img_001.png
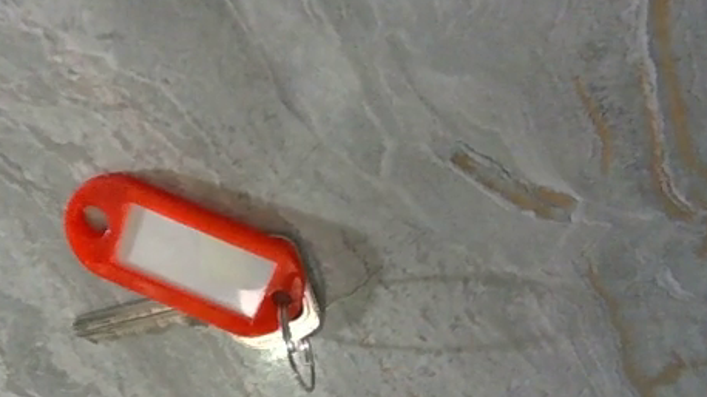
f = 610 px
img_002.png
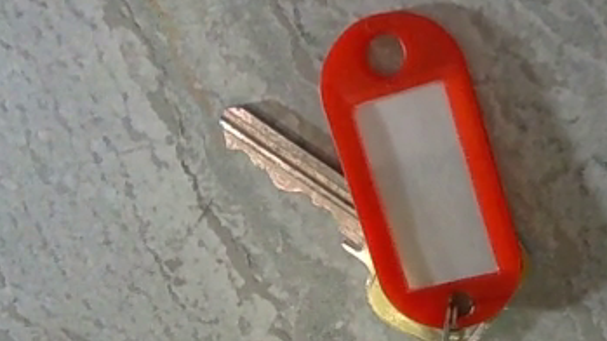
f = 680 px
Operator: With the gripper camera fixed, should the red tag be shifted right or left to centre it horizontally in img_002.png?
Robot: Left
